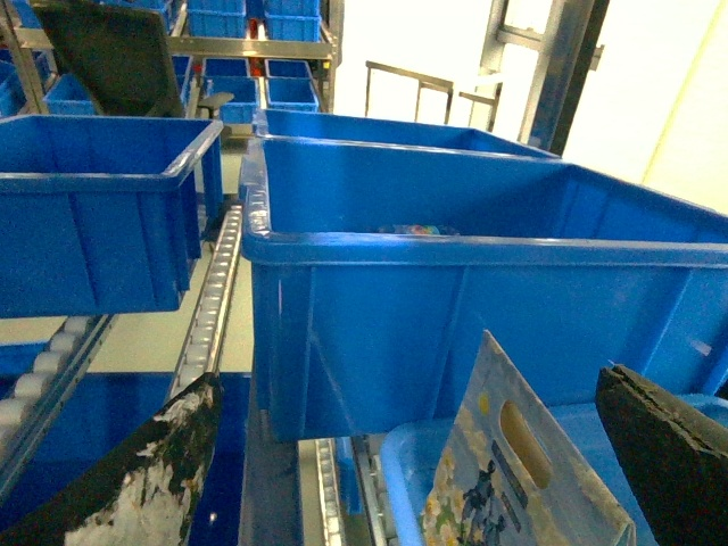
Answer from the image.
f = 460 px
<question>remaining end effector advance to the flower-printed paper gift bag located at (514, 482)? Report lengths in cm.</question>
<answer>That'd be 6.6 centimeters.</answer>
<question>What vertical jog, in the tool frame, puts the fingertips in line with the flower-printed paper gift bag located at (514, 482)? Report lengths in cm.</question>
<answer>Just 12.6 centimeters down.</answer>
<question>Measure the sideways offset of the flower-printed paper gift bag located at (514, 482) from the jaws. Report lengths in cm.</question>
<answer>6.0 centimeters right to line up with the flower-printed paper gift bag located at (514, 482).</answer>
